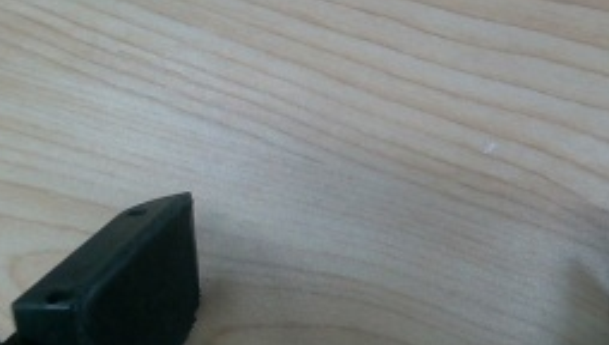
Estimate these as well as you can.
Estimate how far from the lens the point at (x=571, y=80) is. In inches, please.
around 4.8 inches
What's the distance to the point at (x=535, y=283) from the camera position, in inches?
around 3.9 inches
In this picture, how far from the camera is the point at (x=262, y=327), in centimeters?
around 10.0 centimeters
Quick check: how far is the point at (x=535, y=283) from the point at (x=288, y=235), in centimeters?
around 5.1 centimeters
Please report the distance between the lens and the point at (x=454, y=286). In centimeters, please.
around 10.1 centimeters
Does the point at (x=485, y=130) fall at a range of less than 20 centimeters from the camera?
yes
